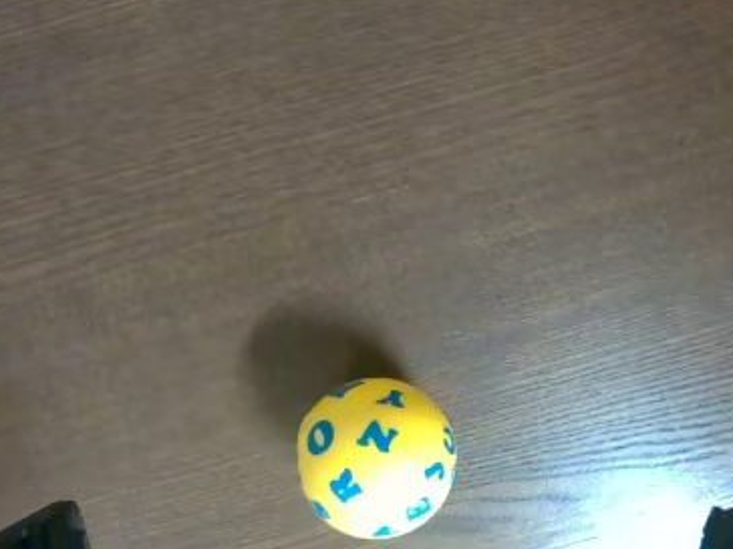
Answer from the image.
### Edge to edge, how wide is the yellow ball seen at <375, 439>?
0.061 metres

